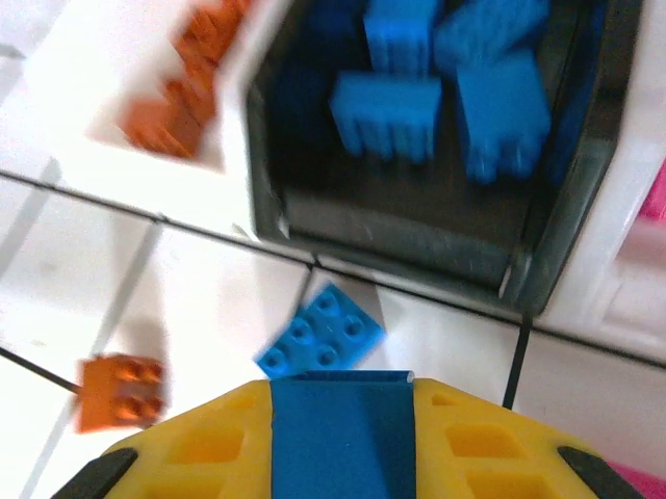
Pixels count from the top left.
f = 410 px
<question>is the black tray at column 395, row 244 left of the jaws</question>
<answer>no</answer>
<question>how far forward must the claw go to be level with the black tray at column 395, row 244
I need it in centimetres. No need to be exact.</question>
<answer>8 centimetres</answer>
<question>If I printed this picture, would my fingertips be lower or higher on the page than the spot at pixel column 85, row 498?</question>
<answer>higher</answer>
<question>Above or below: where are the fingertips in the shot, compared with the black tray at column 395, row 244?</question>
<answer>below</answer>
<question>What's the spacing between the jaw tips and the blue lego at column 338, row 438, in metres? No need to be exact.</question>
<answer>0.03 metres</answer>
